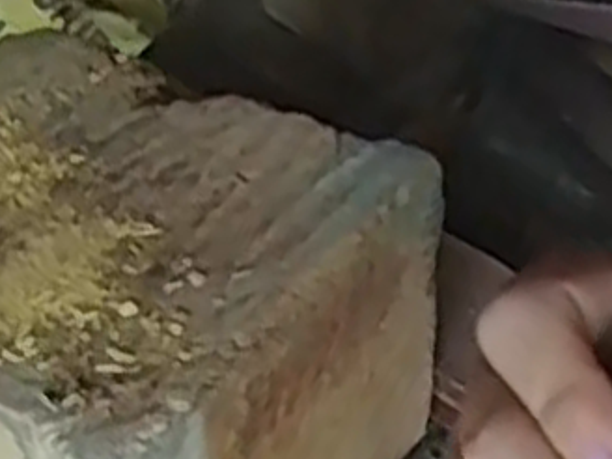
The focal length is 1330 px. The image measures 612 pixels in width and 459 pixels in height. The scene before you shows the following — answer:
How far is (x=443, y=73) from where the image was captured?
2.377ft

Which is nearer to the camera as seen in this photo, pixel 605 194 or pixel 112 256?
pixel 112 256

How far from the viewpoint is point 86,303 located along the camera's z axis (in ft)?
1.410

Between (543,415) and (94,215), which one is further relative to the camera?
(94,215)

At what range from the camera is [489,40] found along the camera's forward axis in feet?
2.421

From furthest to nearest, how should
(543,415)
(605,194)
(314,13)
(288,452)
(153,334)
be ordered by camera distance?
(314,13)
(605,194)
(288,452)
(153,334)
(543,415)

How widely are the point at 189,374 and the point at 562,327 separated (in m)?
0.190

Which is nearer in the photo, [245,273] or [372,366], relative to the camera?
[245,273]

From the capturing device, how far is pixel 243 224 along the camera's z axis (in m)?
0.451

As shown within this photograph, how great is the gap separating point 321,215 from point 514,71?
1.000 ft

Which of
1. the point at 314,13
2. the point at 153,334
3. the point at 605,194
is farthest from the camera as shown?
the point at 314,13

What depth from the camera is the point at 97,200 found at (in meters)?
0.465

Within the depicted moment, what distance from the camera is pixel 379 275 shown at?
0.468 meters

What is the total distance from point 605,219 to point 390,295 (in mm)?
220

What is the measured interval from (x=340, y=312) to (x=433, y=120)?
270mm

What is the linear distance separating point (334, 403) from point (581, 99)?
287 millimetres

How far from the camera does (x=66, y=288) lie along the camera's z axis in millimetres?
435

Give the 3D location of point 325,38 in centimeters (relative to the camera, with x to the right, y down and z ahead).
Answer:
(1.1, -10.5, 74.1)

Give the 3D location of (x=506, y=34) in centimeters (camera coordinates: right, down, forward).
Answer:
(11.1, -10.7, 73.9)

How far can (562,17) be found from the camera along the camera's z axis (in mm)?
724

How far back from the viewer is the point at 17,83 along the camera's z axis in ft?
1.691

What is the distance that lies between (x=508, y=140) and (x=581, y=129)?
0.038 meters

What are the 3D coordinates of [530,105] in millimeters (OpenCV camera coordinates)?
(119, -65, 706)
